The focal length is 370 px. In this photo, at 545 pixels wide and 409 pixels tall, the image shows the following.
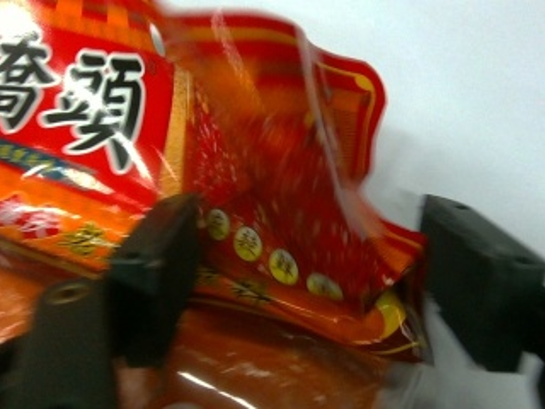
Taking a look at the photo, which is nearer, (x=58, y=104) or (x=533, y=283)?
(x=533, y=283)

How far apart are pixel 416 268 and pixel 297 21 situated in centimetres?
10.4

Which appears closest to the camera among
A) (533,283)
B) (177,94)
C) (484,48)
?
(533,283)

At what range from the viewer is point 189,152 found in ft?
0.283

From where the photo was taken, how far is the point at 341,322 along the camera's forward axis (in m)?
0.081

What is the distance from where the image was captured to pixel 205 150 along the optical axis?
0.086 metres

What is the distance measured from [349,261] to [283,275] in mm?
15

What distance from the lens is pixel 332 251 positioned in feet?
0.271

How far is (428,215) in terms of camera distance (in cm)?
8.7

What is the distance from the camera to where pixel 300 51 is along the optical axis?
82mm

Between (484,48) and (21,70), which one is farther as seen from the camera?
(484,48)

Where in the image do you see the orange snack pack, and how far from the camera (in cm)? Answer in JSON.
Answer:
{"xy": [285, 212], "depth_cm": 8.3}

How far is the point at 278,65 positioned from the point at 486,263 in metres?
0.058

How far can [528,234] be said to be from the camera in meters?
0.109

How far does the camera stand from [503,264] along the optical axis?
6.6 cm

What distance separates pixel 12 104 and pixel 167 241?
6.0 centimetres

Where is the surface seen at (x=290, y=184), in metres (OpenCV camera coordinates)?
(0.004, -0.004, 0.082)

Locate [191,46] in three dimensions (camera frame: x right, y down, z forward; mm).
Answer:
(-19, -37, 86)
